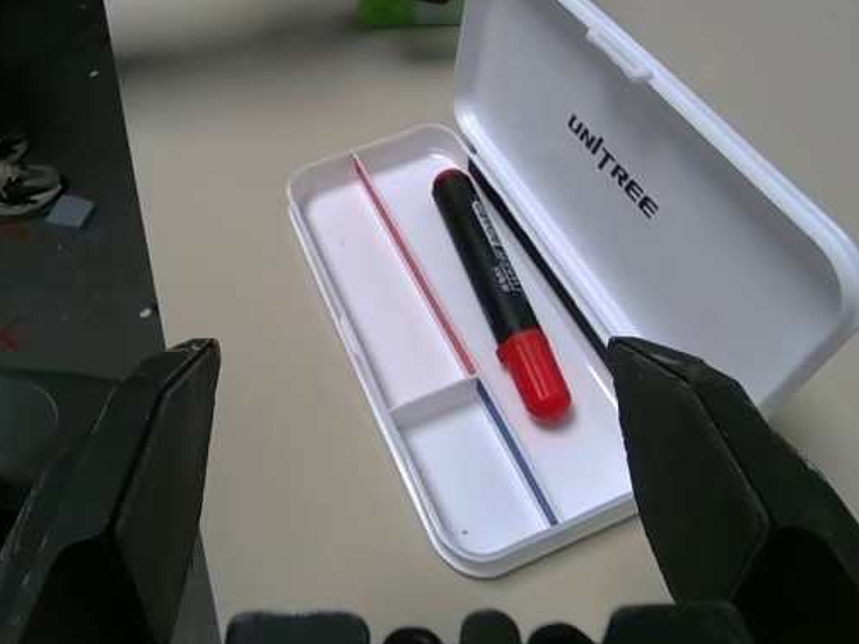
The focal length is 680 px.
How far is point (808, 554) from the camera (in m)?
0.074
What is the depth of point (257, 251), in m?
0.305
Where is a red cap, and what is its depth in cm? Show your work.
Pixel: (526, 354)
Endpoints: (515, 333), (557, 419)
Span in the image = sqrt((557 - 515)^2 + (419 - 333)^2) = 96 px
Real span ≈ 3.4 cm
Distance from the camera = focal length * real span / span in the image = 680 * 3.4 / 96 = 24.1 cm
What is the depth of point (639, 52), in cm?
19.6
